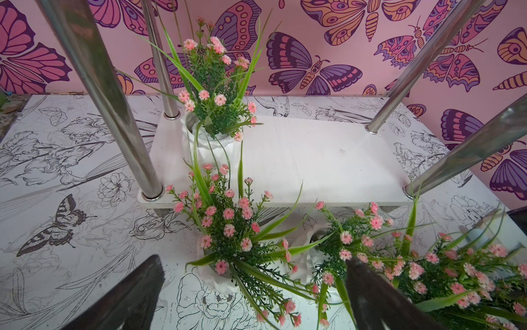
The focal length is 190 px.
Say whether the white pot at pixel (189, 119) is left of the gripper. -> Yes.
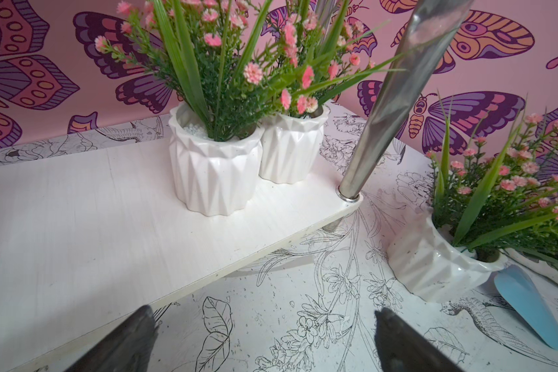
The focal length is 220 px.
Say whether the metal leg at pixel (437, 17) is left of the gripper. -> No.
